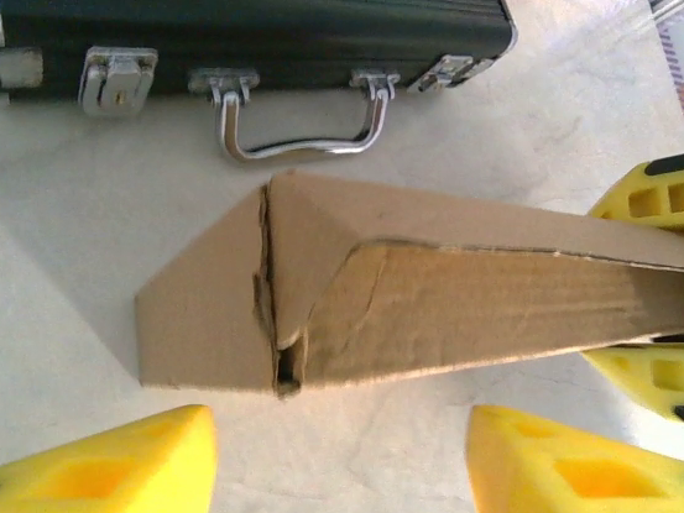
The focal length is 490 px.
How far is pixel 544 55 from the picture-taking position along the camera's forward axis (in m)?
0.45

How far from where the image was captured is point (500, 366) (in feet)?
1.04

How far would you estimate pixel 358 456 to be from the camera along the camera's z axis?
0.25 m

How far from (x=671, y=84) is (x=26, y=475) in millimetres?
733

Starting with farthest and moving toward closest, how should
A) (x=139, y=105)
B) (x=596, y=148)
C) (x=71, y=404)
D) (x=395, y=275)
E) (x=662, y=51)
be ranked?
1. (x=662, y=51)
2. (x=596, y=148)
3. (x=139, y=105)
4. (x=71, y=404)
5. (x=395, y=275)

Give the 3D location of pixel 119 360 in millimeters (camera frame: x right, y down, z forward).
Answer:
(-93, 43, 201)

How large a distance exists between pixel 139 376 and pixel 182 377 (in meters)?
0.07

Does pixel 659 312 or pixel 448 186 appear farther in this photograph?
pixel 448 186

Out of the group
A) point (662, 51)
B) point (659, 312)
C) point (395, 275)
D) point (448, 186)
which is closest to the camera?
point (395, 275)

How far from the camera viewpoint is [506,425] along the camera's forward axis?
8.0cm

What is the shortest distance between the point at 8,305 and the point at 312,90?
0.632 ft

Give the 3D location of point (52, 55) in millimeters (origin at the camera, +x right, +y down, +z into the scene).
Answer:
(-105, -73, 172)

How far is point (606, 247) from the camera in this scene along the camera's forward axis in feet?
0.41

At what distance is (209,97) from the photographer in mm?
223

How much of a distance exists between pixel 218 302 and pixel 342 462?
160 millimetres

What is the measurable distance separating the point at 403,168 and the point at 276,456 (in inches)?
7.41

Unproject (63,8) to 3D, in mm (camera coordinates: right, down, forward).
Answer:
(-94, -84, 161)

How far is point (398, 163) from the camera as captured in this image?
1.028 ft

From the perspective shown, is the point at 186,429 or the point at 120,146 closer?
the point at 186,429

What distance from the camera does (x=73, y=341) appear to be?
0.19m

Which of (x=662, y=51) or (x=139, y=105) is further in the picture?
(x=662, y=51)

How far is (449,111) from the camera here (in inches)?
13.91
